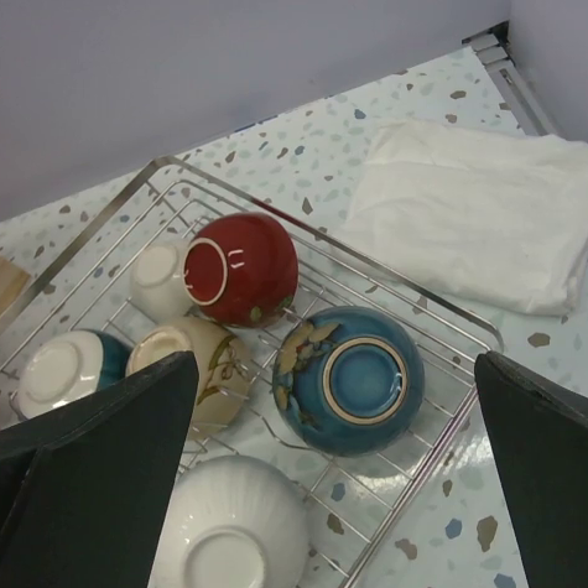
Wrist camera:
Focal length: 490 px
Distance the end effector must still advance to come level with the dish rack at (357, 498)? around 2.3 in
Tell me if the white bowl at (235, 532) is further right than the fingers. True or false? false
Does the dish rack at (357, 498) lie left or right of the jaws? right
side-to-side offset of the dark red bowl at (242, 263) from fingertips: left: 3.2 in
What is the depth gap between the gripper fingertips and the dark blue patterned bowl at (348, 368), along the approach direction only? around 4.0 in
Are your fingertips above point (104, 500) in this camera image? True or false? true
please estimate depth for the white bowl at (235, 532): around 12.3 in
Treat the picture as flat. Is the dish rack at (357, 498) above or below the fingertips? below
